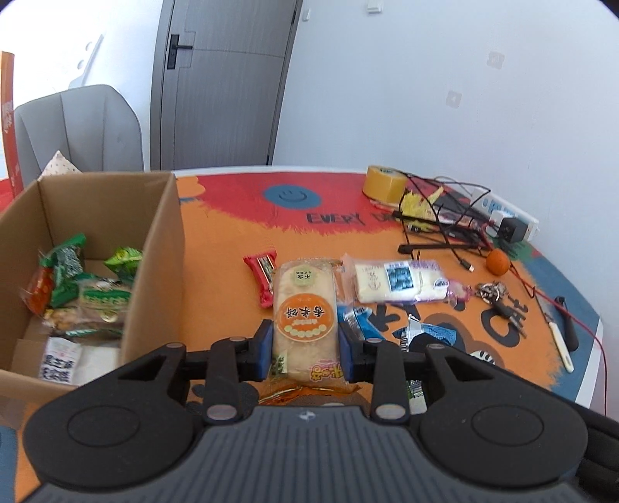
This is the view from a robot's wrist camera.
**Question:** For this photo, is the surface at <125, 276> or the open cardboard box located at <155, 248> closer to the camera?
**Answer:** the open cardboard box located at <155, 248>

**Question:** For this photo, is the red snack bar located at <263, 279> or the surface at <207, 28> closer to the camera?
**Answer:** the red snack bar located at <263, 279>

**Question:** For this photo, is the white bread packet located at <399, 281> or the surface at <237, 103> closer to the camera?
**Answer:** the white bread packet located at <399, 281>

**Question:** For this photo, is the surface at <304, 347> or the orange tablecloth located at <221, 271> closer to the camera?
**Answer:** the surface at <304, 347>

